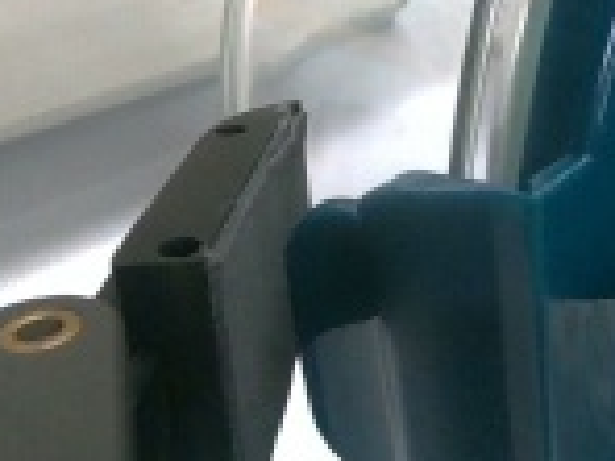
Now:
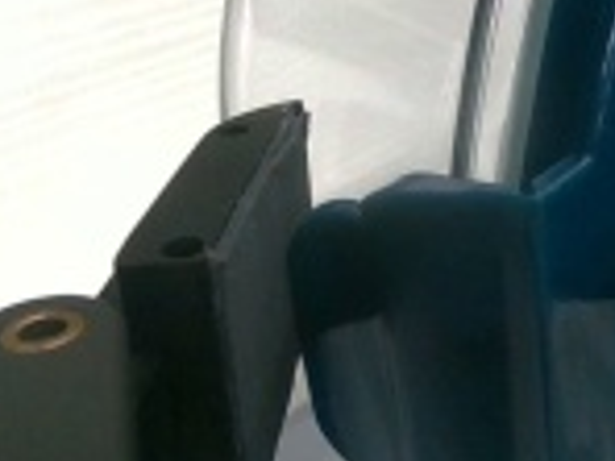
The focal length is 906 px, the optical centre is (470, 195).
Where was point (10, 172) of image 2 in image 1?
out of view
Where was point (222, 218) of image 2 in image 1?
on the gripper
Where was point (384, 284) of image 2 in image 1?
on the gripper
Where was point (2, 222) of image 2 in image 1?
out of view
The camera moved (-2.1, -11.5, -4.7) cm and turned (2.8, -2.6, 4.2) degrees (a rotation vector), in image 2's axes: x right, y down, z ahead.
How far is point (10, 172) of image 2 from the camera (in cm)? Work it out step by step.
Match in image 1: out of view, so can't triangulate
Estimated depth ≈ 39.0 cm
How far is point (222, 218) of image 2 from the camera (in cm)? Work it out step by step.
Match in image 1: it moves with the camera, so can't triangulate
Estimated depth ≈ 8.4 cm
